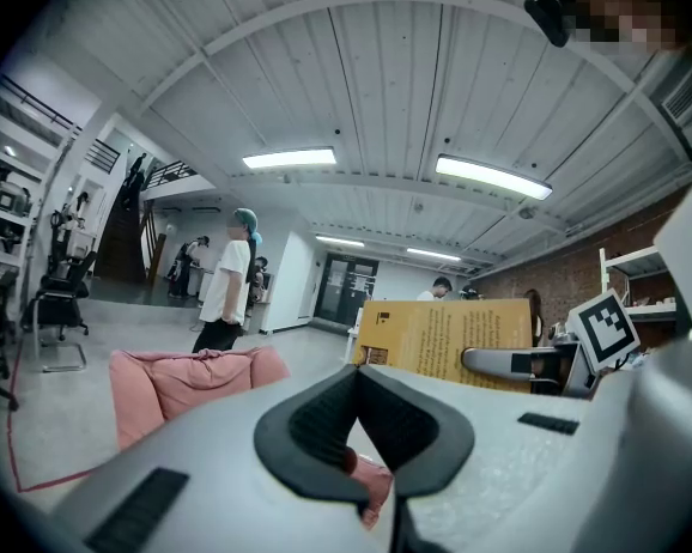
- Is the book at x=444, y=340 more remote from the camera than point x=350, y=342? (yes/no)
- no
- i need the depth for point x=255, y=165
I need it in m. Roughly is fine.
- approximately 1.89 meters
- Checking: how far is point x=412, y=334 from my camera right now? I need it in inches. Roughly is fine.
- approximately 9 inches
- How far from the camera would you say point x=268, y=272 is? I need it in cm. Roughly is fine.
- approximately 373 centimeters
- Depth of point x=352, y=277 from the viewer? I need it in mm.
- approximately 5206 millimeters
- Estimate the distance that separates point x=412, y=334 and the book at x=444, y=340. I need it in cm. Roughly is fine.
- approximately 4 centimeters
